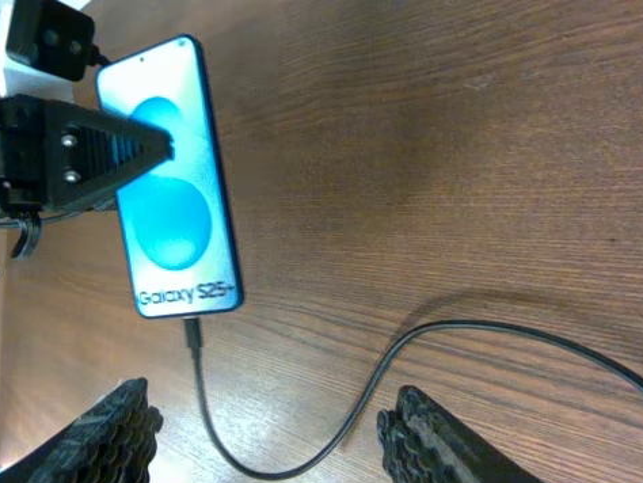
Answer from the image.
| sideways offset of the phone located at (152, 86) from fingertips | 7.1 centimeters left |
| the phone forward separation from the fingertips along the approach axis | 19.6 centimeters |
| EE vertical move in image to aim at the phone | up |
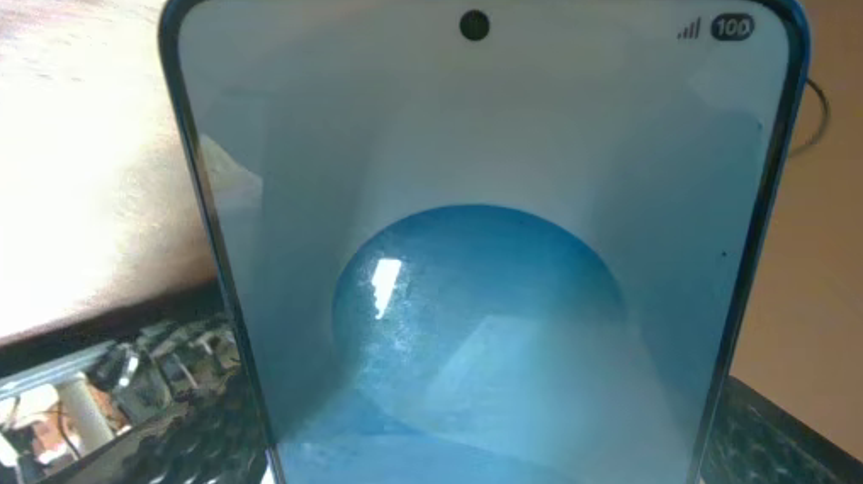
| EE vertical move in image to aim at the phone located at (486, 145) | up |
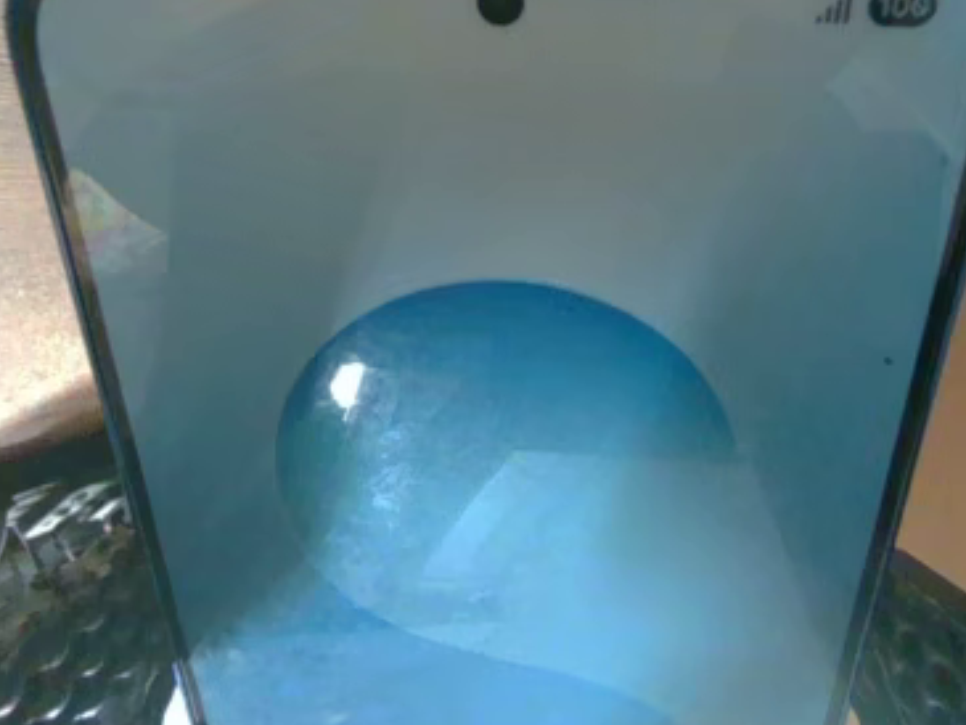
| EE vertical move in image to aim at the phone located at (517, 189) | up |
